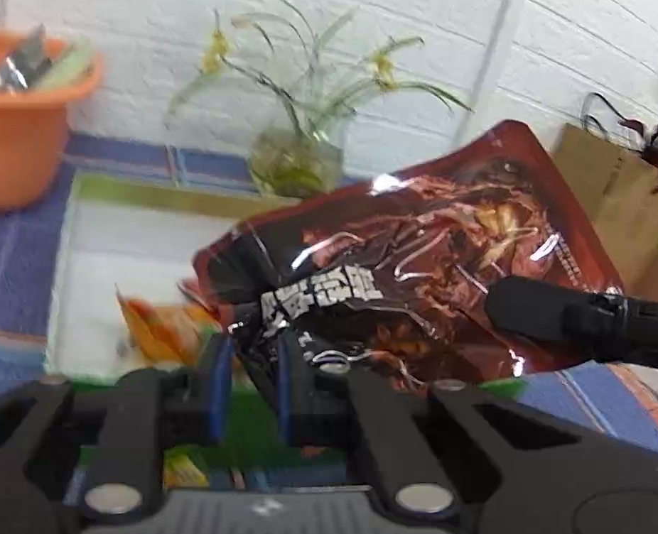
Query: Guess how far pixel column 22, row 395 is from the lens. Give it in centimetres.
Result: About 8 centimetres from the camera.
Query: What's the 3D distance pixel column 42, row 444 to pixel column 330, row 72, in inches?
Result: About 26 inches.
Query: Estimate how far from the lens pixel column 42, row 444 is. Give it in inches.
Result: Its depth is about 3 inches.
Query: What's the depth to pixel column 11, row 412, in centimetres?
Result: About 8 centimetres.
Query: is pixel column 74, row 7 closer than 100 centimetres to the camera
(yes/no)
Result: Yes
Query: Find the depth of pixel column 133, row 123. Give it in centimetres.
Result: It's roughly 62 centimetres from the lens.
